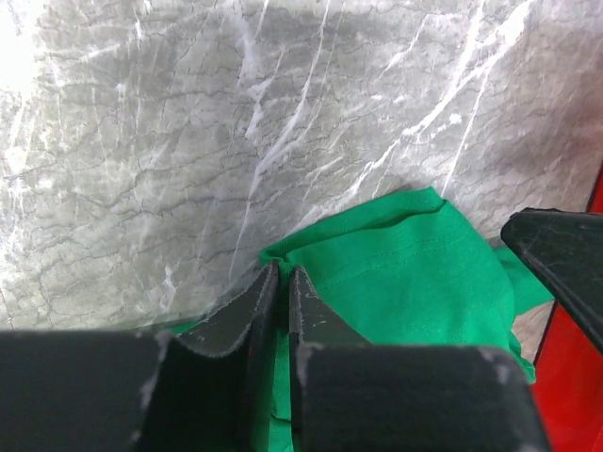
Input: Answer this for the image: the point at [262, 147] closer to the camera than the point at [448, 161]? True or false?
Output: True.
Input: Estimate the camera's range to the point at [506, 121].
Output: About 0.203 m.
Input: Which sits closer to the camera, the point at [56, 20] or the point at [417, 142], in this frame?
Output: The point at [56, 20].
